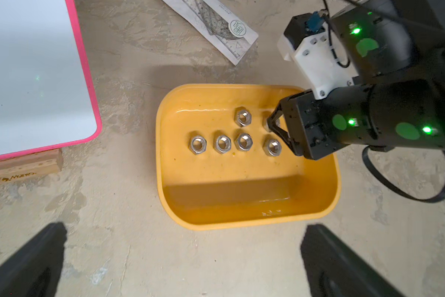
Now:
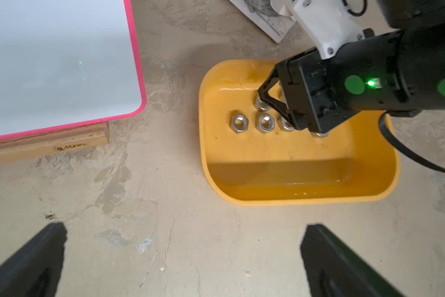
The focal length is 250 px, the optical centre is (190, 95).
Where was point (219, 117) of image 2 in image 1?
[178, 139]
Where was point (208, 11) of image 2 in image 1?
[169, 33]
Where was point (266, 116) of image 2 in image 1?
[224, 137]
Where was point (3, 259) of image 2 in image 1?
out of view
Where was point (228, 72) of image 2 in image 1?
[188, 93]
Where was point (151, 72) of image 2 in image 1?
[109, 93]
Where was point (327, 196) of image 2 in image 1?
[278, 214]
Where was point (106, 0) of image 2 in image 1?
[54, 32]
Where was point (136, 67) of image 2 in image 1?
[89, 95]
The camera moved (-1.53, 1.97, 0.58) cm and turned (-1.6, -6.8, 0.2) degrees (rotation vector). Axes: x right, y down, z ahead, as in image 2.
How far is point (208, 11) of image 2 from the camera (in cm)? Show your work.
Same point in image 1: (169, 33)
Lens distortion: small, but non-square pixels can throw off triangulation
Depth ≈ 41.0 cm
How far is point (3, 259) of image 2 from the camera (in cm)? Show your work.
Same point in image 1: out of view, so can't triangulate
Depth ≈ 28.9 cm
